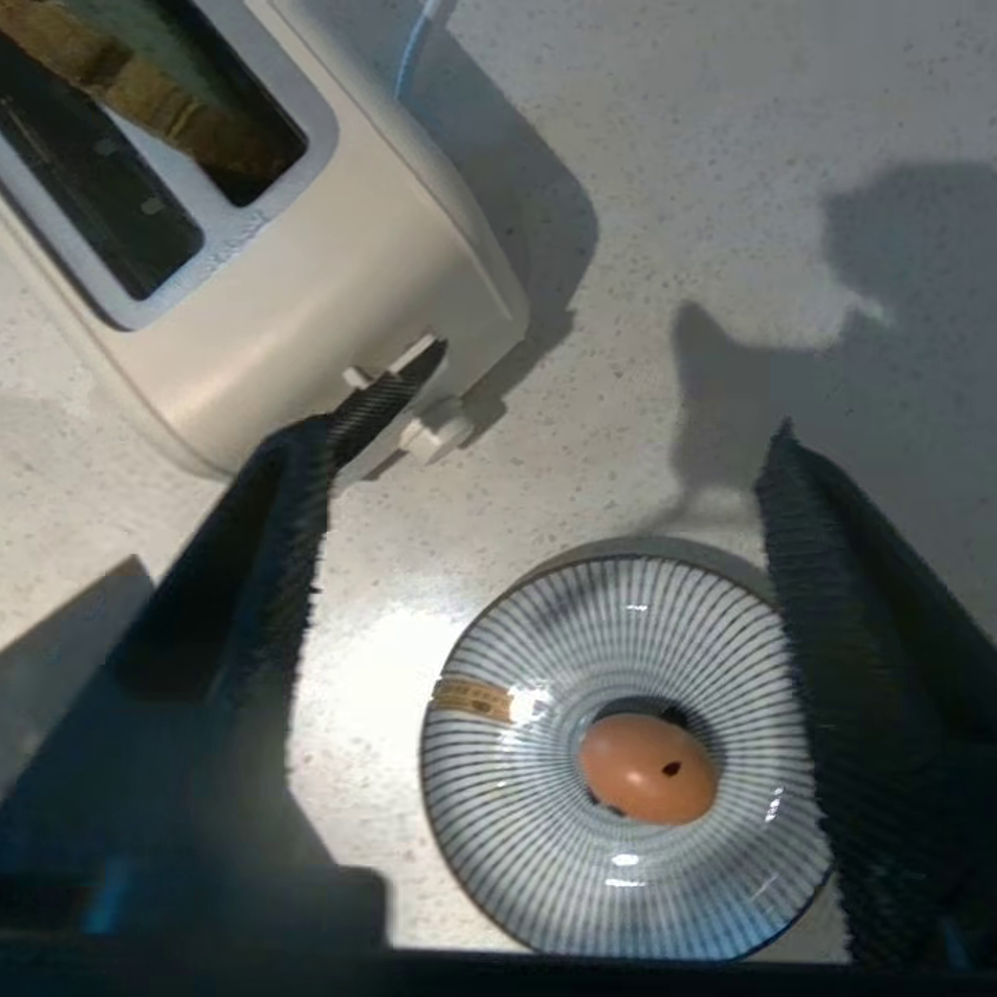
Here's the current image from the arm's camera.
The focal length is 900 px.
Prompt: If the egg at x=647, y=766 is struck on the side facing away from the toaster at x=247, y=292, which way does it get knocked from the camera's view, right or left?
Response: Left.

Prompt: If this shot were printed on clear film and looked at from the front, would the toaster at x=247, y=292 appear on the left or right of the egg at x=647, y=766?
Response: Left.

